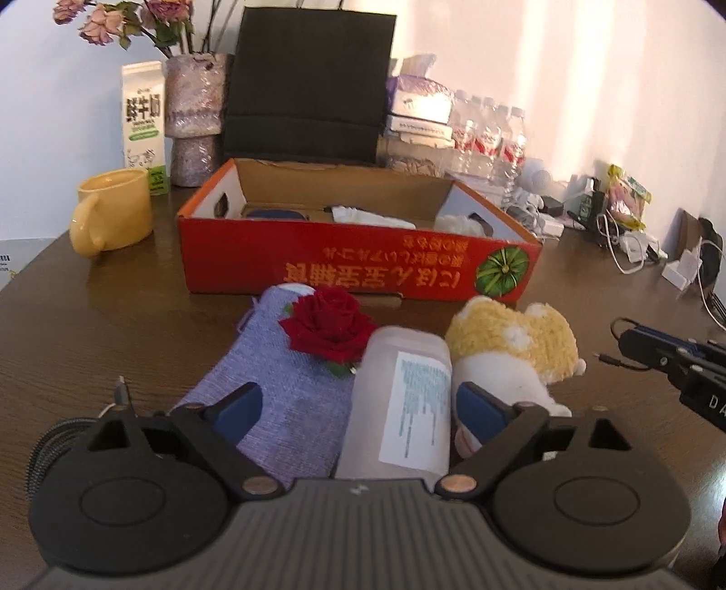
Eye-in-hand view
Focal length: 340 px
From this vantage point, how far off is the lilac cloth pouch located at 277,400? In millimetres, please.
roughly 185 millimetres
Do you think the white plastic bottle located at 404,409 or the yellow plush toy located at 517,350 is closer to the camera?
the white plastic bottle
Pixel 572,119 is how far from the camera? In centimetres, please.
roughly 59.8 centimetres
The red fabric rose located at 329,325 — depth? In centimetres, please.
roughly 19.7 centimetres
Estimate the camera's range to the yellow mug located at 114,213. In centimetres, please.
roughly 29.3 centimetres
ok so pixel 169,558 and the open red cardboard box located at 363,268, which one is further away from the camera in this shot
the open red cardboard box located at 363,268
